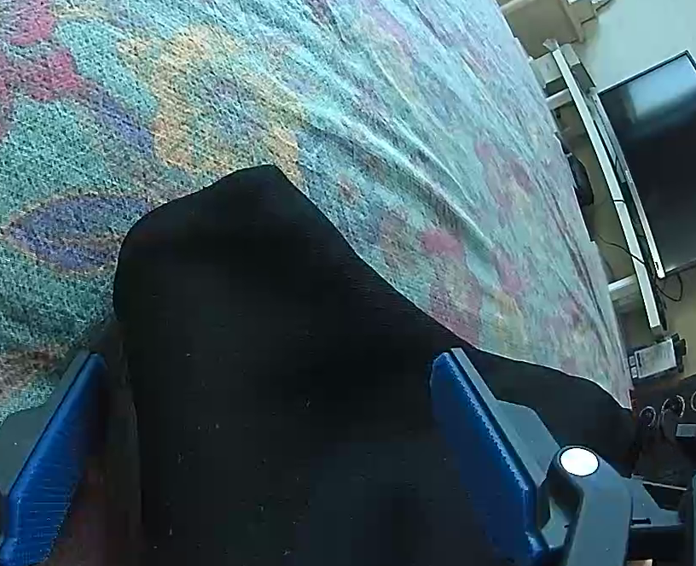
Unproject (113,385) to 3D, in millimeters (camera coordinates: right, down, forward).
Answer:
(-51, 24, 107)

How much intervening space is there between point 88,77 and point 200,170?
0.141 ft

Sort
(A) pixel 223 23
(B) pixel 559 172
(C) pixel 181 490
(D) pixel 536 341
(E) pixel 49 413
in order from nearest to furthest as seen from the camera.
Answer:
(E) pixel 49 413 < (C) pixel 181 490 < (A) pixel 223 23 < (D) pixel 536 341 < (B) pixel 559 172

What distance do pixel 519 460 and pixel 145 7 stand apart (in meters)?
0.165

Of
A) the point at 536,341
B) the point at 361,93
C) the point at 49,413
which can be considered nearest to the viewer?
the point at 49,413

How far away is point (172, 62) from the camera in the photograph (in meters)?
0.148

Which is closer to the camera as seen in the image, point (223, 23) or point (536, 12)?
point (223, 23)

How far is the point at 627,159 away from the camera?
70.29 inches

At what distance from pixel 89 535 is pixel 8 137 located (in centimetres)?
9.0

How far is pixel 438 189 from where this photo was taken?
30.9 centimetres

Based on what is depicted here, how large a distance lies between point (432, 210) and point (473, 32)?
0.463 m

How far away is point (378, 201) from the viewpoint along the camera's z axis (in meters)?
0.240

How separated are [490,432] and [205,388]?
0.199 feet

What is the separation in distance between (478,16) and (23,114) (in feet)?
2.648

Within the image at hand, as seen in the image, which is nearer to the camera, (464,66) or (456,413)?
(456,413)

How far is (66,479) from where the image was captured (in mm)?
80

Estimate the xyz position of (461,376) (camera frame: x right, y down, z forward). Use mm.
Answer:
(25, 21, 112)

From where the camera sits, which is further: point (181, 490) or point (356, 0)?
point (356, 0)

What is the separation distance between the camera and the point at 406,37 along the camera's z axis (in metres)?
0.371

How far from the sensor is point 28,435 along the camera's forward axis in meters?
0.074

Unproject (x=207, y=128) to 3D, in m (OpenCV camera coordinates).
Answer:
(-0.043, -0.048, 0.153)

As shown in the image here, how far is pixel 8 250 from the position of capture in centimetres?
9.1

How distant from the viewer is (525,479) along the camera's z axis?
80 millimetres
